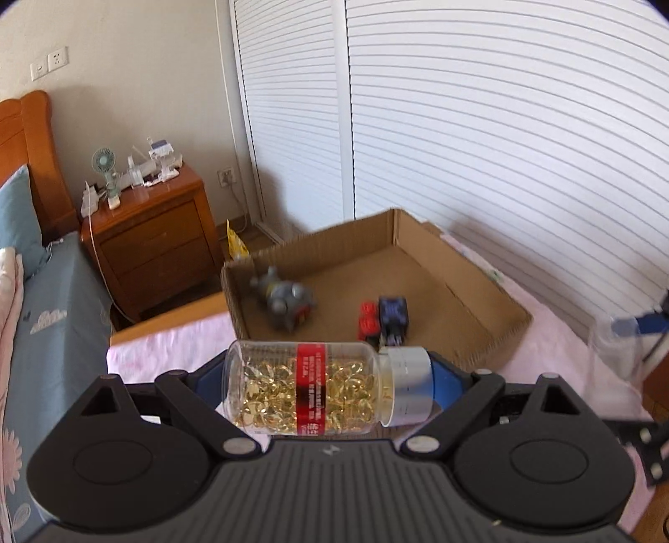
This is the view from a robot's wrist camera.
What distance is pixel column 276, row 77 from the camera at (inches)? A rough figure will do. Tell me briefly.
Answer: Pixel column 276, row 77 appears at a camera distance of 36 inches.
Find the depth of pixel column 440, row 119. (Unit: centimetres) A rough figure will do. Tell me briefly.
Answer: The z-distance from the camera to pixel column 440, row 119 is 50 centimetres.
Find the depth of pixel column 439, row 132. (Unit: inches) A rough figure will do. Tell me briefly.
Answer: From where the picture was taken, pixel column 439, row 132 is about 20 inches away.
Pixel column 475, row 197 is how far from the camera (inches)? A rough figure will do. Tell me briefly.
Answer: Pixel column 475, row 197 sits 21 inches from the camera.
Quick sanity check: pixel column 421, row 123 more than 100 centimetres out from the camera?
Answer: no
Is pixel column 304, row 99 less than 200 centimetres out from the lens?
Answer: yes
